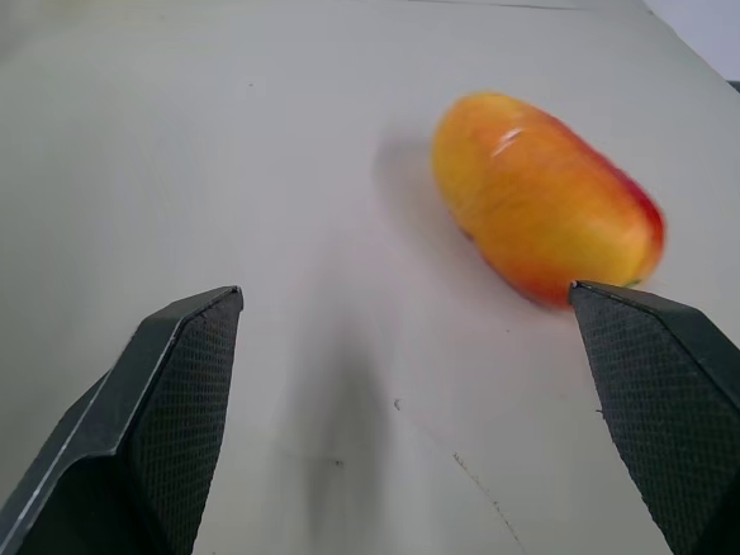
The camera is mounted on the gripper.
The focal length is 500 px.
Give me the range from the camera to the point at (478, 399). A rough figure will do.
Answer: ~157 mm.
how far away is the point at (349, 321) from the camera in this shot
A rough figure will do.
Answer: ~174 mm.
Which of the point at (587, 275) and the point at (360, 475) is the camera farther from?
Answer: The point at (587, 275).
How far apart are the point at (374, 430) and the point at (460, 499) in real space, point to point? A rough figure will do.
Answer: ~30 mm.
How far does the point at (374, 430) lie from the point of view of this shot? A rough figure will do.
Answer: ~148 mm.
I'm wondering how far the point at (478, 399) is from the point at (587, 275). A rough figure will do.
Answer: ~57 mm.
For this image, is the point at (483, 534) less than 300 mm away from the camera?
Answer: Yes.
